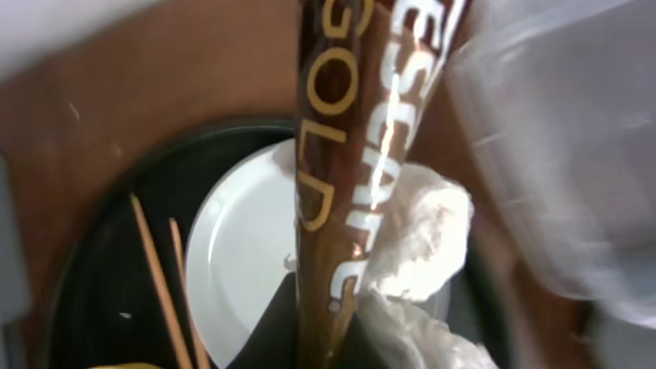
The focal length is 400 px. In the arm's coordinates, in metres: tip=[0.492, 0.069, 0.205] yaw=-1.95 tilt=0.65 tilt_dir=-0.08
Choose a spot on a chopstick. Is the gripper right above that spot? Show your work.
Chopstick: at (197, 346)
Where the gripper would land: (370, 246)
Error right in the image: about -0.133 m
Error up in the image: about -0.079 m
Image right, in the arm's axes = (cos(yaw), sin(yaw)) = (cos(-1.95), sin(-1.95)) = (-0.370, -0.929)
Image up, in the arm's axes = (-sin(yaw), cos(yaw)) = (0.929, -0.370)
Move = error right * image right + error up * image up = -0.133 * (-0.370, -0.929) + (-0.079) * (0.929, -0.370) = (-0.024, 0.153) m
Goal = tip + move = (0.492, 0.069) + (-0.024, 0.153) = (0.468, 0.222) m
Length of the move = sqrt((-0.024)^2 + 0.153^2) = 0.155 m
Lined up (within 0.02 m)? 0.155 >= 0.02, so no
